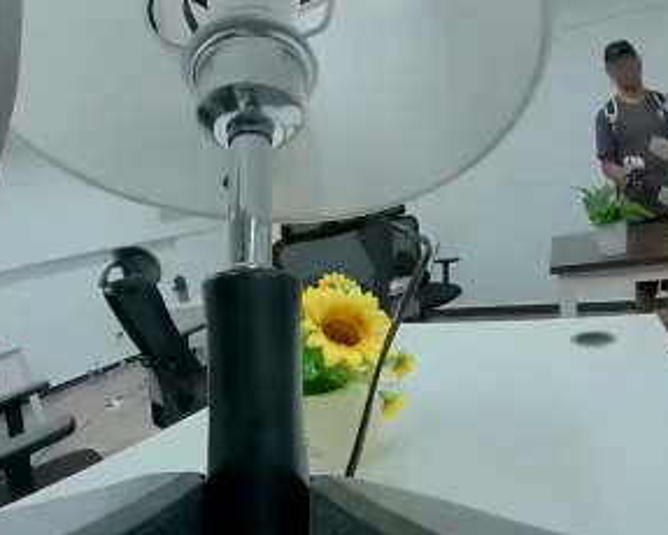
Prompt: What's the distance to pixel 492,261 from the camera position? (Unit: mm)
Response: 3048 mm

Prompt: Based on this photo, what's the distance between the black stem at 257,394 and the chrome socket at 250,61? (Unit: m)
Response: 0.107 m

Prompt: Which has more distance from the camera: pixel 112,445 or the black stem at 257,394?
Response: pixel 112,445

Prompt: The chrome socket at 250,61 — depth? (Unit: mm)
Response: 111 mm

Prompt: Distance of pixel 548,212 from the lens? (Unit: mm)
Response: 2756 mm

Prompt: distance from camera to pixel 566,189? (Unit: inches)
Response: 104.4 in

